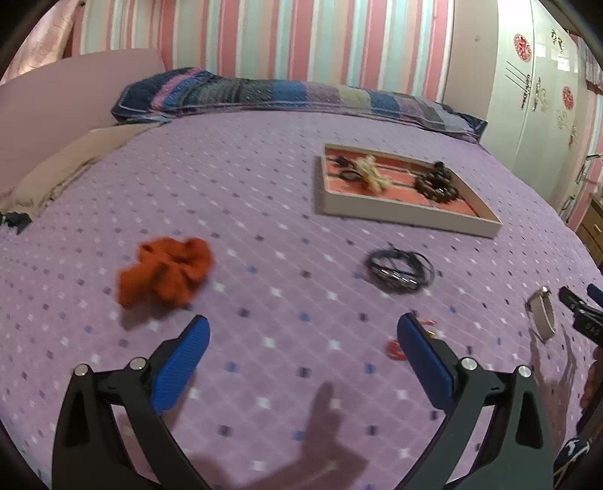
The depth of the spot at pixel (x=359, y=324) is 19 centimeters.
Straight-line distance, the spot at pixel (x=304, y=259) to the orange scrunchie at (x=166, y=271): 14 centimeters.
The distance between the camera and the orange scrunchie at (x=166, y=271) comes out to 15 centimeters.
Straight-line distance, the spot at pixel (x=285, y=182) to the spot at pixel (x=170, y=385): 36 centimeters.
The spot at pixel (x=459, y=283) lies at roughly 23 centimeters from the camera.
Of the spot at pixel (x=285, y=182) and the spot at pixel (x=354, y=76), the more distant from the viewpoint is the spot at pixel (x=354, y=76).
